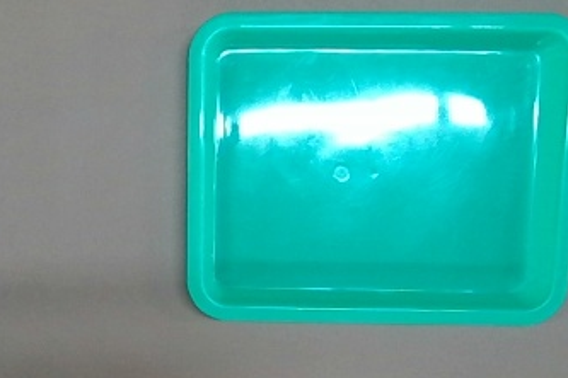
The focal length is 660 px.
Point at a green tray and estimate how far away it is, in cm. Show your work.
Pixel: (384, 160)
Edge pixels: (385, 323), (388, 14)
Size in pixels = sqrt((388 - 385)^2 + (323 - 14)^2) = 309 px
Physical size: about 26.3 cm
Distance from the camera = focal length * physical size / size in pixels = 660 * 26.3 / 309 = 56.2 cm
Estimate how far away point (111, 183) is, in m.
0.605
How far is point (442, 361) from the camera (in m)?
0.611
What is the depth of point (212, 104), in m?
0.576
